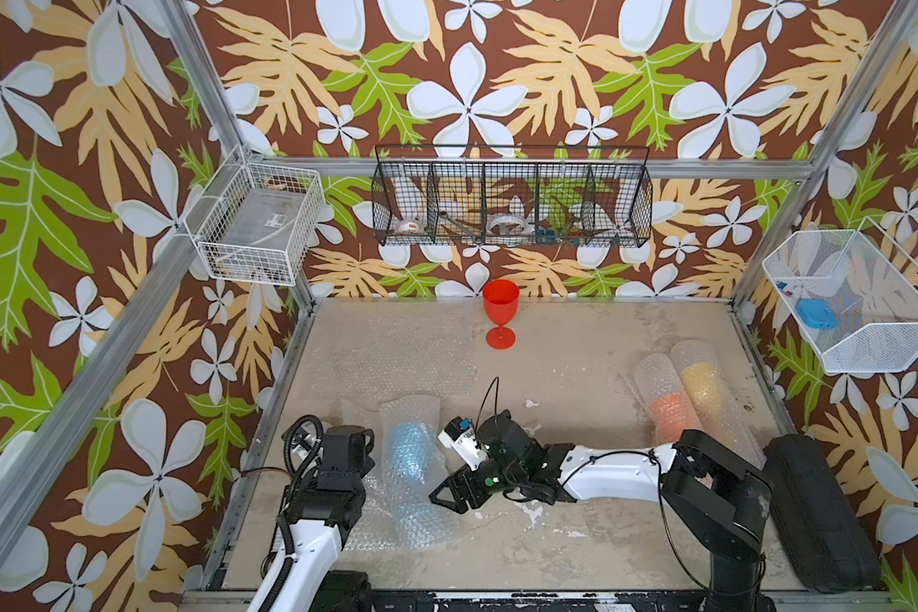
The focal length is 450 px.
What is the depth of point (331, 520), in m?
0.569
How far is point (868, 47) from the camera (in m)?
0.794
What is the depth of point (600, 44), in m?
0.787
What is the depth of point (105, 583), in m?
0.622
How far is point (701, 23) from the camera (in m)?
0.766
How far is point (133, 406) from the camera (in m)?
0.671
